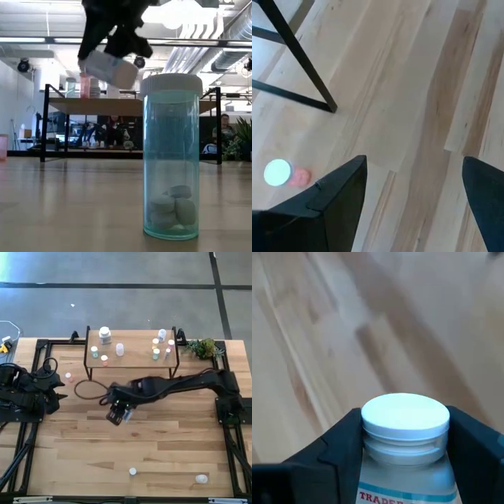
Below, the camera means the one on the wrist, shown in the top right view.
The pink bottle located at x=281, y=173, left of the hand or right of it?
left
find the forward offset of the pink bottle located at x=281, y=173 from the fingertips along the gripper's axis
~149 millimetres
